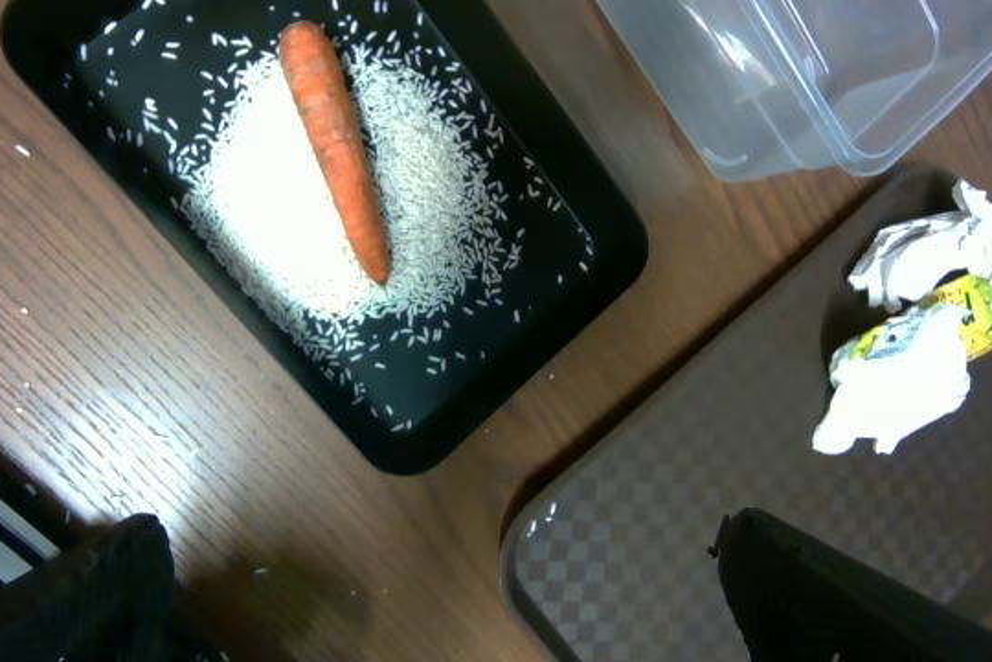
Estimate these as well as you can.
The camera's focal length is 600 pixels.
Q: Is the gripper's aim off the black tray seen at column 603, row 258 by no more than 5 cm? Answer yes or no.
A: No.
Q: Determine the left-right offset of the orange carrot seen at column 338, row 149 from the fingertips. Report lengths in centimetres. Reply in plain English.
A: My estimate is 5.0 cm left.
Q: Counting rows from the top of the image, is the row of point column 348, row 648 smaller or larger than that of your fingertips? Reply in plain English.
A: The row number is larger for point column 348, row 648.
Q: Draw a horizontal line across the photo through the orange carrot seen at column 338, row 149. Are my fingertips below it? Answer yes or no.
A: Yes.
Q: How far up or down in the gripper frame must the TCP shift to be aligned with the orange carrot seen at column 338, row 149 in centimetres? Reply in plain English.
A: Just 2.5 cm up.
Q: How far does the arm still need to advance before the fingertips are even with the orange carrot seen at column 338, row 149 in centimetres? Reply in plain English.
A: About 22.6 cm along the axis.
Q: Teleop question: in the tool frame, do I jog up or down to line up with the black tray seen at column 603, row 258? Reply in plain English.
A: You'd move down.
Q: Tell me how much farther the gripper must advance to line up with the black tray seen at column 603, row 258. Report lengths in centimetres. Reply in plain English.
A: The black tray seen at column 603, row 258: 25.7 cm.
